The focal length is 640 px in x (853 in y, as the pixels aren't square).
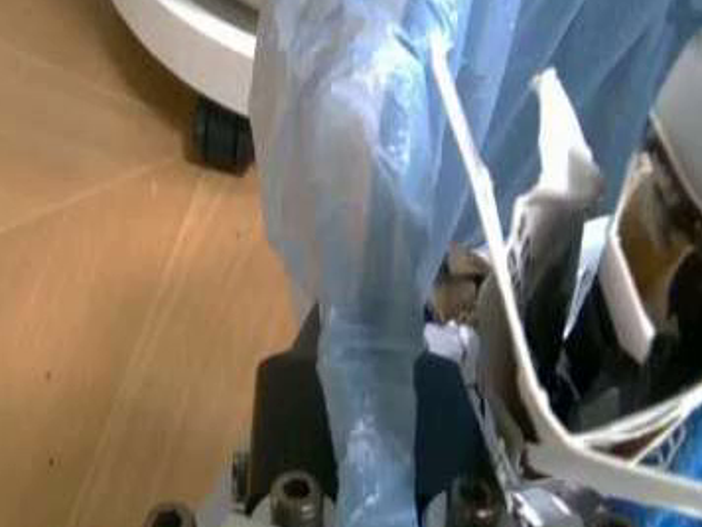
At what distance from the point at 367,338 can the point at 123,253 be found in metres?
0.411

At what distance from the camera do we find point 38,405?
418 millimetres

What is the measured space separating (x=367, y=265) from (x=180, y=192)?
1.409 feet

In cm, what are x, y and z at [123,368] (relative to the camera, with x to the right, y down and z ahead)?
(-16.3, 5.5, 44.0)

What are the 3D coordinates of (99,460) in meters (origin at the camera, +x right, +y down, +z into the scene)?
(-0.170, 0.099, 0.410)

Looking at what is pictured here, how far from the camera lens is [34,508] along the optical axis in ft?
1.278

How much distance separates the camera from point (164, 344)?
1.486 ft

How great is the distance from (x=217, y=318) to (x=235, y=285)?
0.084 ft

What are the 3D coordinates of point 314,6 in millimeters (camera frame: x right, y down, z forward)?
(-7, -33, 113)

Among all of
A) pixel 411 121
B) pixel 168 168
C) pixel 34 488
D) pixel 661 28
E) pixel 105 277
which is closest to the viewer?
pixel 411 121

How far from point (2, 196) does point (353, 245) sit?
1.523 ft

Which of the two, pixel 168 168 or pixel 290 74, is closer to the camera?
pixel 290 74

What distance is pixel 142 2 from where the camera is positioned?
45.9 centimetres

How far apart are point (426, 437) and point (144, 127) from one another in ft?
1.555

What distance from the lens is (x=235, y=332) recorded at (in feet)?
1.533

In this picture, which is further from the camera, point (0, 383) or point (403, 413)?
point (0, 383)

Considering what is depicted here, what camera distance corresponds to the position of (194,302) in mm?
471

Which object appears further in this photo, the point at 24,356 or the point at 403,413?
the point at 24,356

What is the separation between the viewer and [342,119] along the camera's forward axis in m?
0.100

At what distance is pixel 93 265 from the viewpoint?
0.469 meters

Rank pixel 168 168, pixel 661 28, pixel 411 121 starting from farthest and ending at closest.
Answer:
pixel 168 168 → pixel 661 28 → pixel 411 121

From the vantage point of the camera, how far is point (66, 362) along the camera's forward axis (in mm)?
434
